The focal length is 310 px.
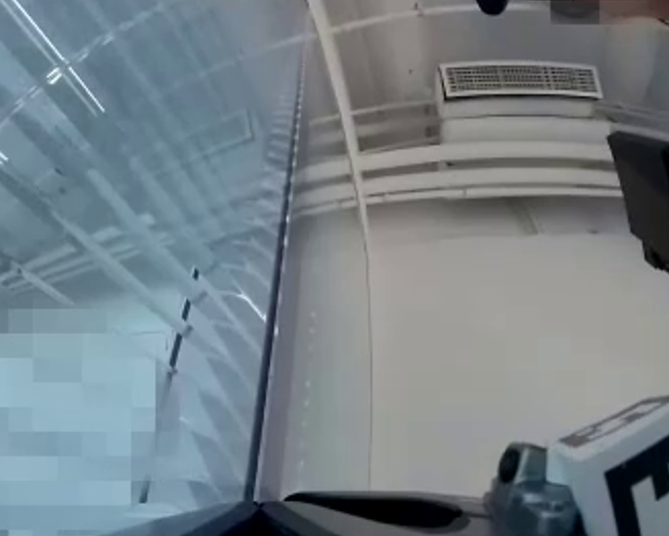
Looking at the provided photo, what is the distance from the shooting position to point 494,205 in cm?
225.4

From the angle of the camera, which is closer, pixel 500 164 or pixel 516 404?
pixel 516 404

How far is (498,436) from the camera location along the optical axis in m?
1.312

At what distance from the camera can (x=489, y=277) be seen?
73.90 inches

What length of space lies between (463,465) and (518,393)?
0.460 meters

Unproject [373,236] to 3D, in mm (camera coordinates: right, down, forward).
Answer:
(256, -209, 2118)

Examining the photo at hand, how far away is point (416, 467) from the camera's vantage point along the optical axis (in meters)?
1.248

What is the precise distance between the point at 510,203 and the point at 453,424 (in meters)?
1.644

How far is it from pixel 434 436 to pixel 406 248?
44.81 inches

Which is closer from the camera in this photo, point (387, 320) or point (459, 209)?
point (387, 320)

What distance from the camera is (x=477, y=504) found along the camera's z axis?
0.430 feet

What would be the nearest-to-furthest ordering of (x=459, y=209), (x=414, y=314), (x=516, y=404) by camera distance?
(x=516, y=404) < (x=414, y=314) < (x=459, y=209)

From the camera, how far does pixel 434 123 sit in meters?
2.008

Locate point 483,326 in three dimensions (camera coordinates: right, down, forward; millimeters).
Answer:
(824, 288, 1677)

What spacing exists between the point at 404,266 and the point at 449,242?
36.8 centimetres

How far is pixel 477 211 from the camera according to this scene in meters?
2.221

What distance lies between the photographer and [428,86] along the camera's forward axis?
2.031 metres

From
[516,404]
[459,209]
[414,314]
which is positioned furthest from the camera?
[459,209]

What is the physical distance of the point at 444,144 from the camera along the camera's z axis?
5.817 ft

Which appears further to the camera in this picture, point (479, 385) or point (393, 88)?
point (393, 88)

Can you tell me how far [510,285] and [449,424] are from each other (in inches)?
36.23

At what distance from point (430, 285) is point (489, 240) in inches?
22.53

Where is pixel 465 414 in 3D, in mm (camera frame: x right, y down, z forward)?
(662, 666, 1391)
